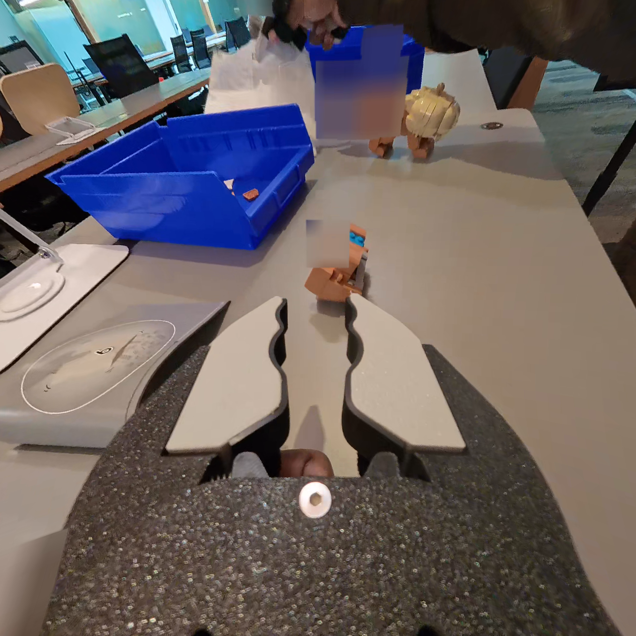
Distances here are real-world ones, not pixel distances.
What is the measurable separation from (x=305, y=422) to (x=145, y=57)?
740.9 centimetres

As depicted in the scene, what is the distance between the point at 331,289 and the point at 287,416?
0.170m

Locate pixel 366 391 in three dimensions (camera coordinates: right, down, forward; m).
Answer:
(0.014, 0.021, 0.076)

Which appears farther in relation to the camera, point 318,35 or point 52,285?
point 318,35

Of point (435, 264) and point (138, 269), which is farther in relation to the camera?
point (138, 269)

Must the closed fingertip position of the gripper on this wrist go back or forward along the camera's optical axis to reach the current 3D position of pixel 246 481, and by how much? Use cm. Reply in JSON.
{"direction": "back", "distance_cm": 9.2}

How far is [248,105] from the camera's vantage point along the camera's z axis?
1.629 feet

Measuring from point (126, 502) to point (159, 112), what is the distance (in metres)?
2.806

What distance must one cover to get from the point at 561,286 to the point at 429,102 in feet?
1.020

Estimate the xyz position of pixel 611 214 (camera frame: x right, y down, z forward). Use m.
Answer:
(1.534, -0.539, 1.393)

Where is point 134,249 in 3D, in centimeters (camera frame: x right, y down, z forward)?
(-27.3, -10.2, 39.7)

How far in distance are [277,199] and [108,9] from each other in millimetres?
7255

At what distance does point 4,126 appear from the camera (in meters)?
1.647

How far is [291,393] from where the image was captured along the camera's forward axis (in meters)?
0.209

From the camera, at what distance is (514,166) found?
36.4cm

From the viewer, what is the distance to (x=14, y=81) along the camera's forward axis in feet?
3.923

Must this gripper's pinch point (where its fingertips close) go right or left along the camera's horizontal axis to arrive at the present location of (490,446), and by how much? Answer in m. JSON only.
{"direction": "right", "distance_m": 0.041}

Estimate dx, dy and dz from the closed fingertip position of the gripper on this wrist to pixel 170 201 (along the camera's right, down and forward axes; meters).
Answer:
(-0.172, -0.127, 0.167)

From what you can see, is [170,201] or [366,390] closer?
[366,390]

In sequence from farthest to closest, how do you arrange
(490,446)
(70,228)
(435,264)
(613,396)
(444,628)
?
(70,228) → (435,264) → (613,396) → (490,446) → (444,628)

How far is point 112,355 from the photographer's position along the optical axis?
0.208m

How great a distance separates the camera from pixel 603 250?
24.6 cm

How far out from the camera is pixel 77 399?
18.2cm

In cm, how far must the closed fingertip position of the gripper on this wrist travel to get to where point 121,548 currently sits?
11.5

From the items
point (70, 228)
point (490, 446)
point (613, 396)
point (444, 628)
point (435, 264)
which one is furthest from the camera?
point (70, 228)

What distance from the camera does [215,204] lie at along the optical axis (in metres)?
0.293

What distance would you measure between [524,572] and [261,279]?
29.1cm
